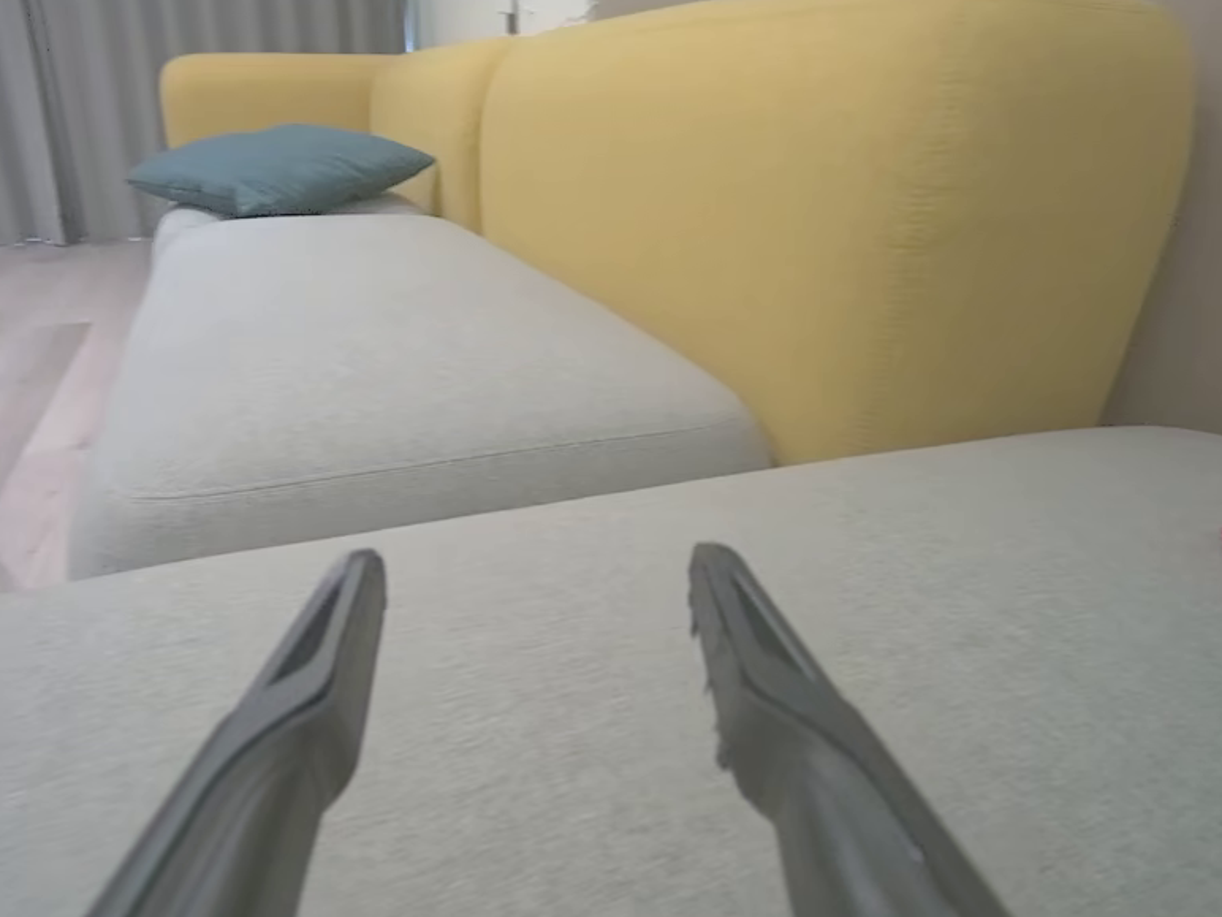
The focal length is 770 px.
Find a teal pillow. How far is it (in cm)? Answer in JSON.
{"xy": [284, 171], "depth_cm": 148.2}
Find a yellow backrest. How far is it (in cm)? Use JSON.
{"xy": [839, 171], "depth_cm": 60.3}
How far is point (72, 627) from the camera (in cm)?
32.3
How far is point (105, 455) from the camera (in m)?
0.573
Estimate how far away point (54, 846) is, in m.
0.221
